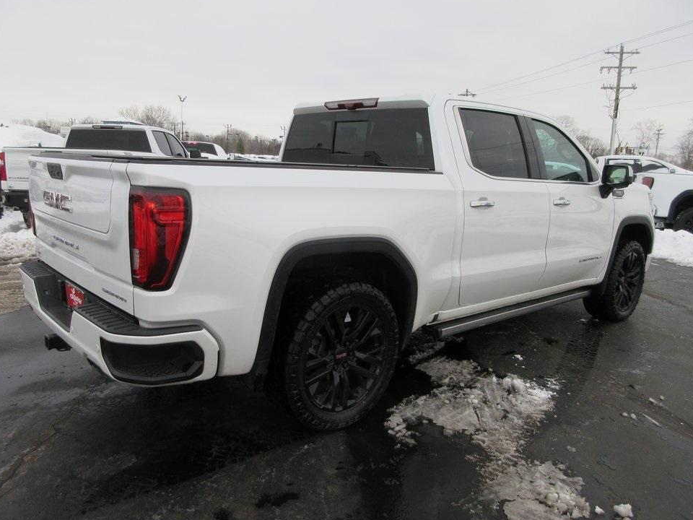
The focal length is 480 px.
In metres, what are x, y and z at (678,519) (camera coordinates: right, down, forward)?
(1.53, 1.20, 2.23)

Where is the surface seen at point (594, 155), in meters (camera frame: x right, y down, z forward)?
(26.54, -11.19, 51.38)

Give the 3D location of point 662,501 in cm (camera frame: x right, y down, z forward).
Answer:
(154, 117, 235)

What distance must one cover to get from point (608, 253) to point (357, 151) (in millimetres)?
2648

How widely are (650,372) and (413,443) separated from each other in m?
2.38

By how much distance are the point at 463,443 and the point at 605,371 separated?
5.86 ft

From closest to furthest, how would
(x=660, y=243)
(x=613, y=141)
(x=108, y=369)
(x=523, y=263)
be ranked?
(x=108, y=369) → (x=523, y=263) → (x=660, y=243) → (x=613, y=141)

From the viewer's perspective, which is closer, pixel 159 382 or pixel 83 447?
pixel 159 382

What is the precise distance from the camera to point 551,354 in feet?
13.6

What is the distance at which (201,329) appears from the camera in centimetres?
207

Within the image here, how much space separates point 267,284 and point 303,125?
2.29m

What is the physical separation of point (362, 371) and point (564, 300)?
2277 millimetres

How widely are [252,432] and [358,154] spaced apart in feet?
6.95

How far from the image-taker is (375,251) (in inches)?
103

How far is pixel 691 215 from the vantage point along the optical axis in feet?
33.3

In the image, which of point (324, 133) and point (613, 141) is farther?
point (613, 141)

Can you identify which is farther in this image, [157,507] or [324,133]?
[324,133]

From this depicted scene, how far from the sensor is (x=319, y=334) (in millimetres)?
2626

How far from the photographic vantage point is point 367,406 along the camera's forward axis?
2.87m

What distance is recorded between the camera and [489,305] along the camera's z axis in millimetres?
3507

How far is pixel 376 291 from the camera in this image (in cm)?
271

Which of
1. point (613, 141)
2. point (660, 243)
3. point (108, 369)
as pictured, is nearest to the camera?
point (108, 369)

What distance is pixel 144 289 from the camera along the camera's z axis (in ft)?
6.57
